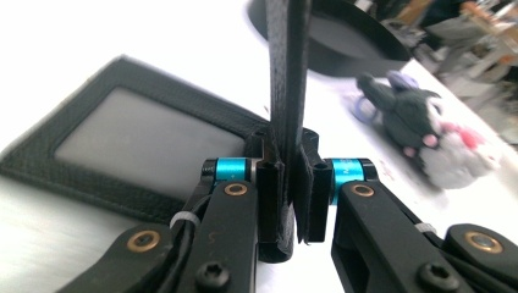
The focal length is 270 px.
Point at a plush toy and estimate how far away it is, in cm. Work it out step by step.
Pixel: (453, 155)
Endpoints: (364, 74), (477, 177)
Apparent span = √((477 − 364)² + (177 − 74)²) = 153 px
Physical span ≈ 12.8 cm
Distance = focal length × physical span ÷ apparent span = 270 × 12.8 ÷ 153 = 22.6 cm
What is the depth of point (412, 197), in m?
0.222
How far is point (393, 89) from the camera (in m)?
0.250
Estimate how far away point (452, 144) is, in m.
0.222
